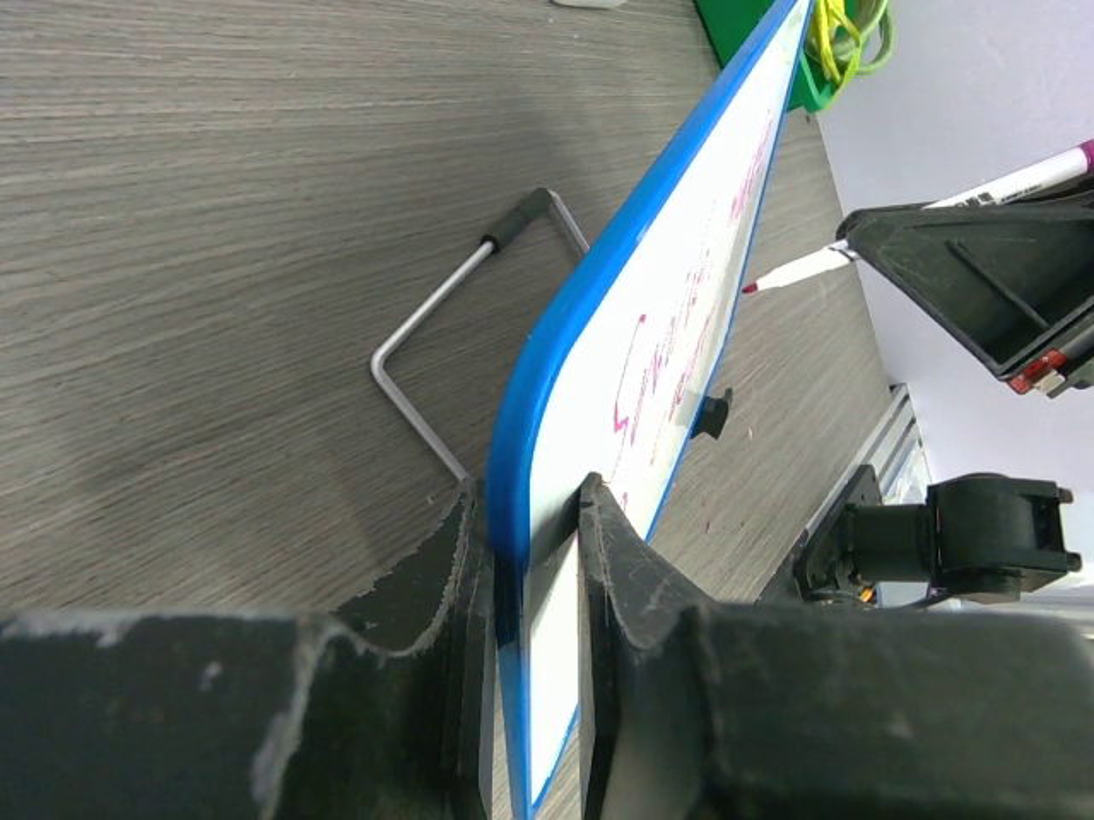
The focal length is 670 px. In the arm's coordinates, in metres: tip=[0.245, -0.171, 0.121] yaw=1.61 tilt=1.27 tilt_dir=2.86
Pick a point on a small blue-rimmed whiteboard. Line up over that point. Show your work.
Small blue-rimmed whiteboard: pixel (621, 357)
Spot straight below the gripper: (303, 528)
Error right in the picture ~ 0.002 m
Error up in the picture ~ 0.027 m
Picture right, in the arm's axes = (cos(yaw), sin(yaw)) = (cos(1.61), sin(1.61)) = (-0.039, 0.999)
Picture up, in the arm's axes = (-sin(yaw), cos(yaw)) = (-0.999, -0.039)
Move = error right * picture right + error up * picture up = 0.002 * (-0.039, 0.999) + 0.027 * (-0.999, -0.039) = (-0.027, 0.001) m
Goal = tip + move = (0.245, -0.171) + (-0.027, 0.001) = (0.218, -0.170) m
Length of the move = sqrt((-0.027)**2 + 0.001**2) = 0.027 m
Lined up before the move (within 0.02 m)? 0.027 >= 0.02, so no
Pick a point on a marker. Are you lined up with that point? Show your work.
Marker: pixel (1050, 166)
Spot straight below the gripper: (303, 528)
Error right in the picture ~ 0.183 m
Error up in the picture ~ 0.131 m
Picture right, in the arm's axes = (cos(yaw), sin(yaw)) = (cos(1.61), sin(1.61)) = (-0.039, 0.999)
Picture up, in the arm's axes = (-sin(yaw), cos(yaw)) = (-0.999, -0.039)
Move = error right * picture right + error up * picture up = 0.183 * (-0.039, 0.999) + 0.131 * (-0.999, -0.039) = (-0.138, 0.178) m
Goal = tip + move = (0.245, -0.171) + (-0.138, 0.178) = (0.107, 0.007) m
Length of the move = sqrt((-0.138)**2 + 0.178**2) = 0.225 m
Lined up (within 0.02 m)? 0.225 >= 0.02, so no
